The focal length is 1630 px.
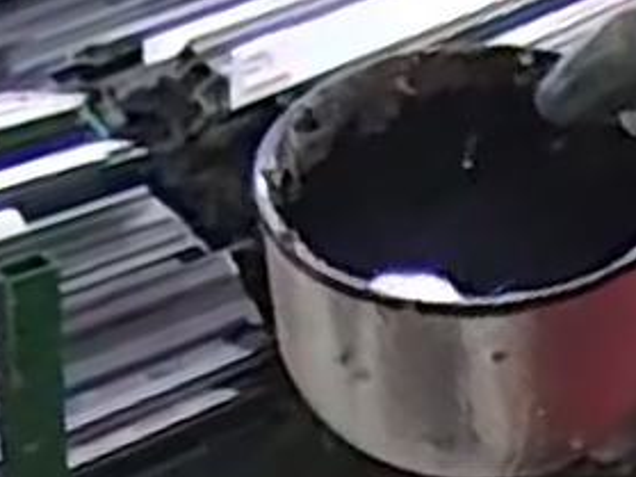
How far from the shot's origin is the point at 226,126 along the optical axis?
1.907m

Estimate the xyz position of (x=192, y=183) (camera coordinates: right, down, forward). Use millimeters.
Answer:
(-149, -65, 1940)

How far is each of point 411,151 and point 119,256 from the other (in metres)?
1.221

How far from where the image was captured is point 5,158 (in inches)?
65.64

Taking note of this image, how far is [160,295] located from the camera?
1641mm

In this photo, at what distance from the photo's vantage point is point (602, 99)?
1.317 feet

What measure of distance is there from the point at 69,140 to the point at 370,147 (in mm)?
1368

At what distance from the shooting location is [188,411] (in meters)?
1.594

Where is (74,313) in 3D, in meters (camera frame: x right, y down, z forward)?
(-0.234, 0.072, 1.559)

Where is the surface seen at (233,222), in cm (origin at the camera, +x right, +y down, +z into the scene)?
(-9.9, -1.9, 190.3)

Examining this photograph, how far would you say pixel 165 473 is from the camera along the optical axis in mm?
1603

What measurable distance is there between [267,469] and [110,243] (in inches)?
12.14

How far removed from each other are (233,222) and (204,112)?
0.431ft

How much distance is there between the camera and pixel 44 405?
1500mm

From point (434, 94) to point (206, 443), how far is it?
1.231 meters

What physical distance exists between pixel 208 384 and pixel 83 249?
0.599 feet

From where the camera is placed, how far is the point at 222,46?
1911 mm

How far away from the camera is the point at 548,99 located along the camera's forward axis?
0.405 m
